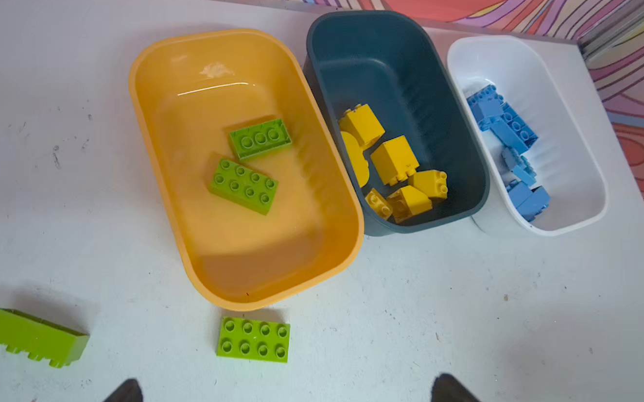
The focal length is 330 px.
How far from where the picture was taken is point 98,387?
0.802 ft

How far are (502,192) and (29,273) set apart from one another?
0.467m

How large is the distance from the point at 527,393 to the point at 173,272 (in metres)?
0.402

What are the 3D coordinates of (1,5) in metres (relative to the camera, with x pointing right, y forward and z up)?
(-0.342, 0.314, 0.195)

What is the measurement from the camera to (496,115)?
41.4 centimetres

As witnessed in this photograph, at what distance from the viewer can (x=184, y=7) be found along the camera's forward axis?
39.4cm

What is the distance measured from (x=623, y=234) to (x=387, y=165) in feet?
1.287

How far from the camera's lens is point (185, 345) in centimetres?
27.8

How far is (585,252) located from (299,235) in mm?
406

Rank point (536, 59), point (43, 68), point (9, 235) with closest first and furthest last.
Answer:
point (9, 235) → point (43, 68) → point (536, 59)

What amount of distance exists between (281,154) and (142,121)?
15.0 cm

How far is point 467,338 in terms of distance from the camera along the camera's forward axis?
0.381 metres

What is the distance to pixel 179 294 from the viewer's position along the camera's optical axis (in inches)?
11.36

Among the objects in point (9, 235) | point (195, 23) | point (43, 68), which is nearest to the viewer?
point (9, 235)

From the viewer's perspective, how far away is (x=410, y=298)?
0.372 metres

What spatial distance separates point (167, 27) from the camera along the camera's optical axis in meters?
0.376

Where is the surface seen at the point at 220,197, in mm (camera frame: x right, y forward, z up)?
(-106, 328, 3)

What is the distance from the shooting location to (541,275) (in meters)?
0.449

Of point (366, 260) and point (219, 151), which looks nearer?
point (219, 151)

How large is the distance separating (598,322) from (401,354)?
11.29 inches

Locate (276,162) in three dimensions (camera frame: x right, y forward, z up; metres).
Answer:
(-0.053, 0.364, 0.040)

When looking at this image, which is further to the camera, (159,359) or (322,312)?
(322,312)
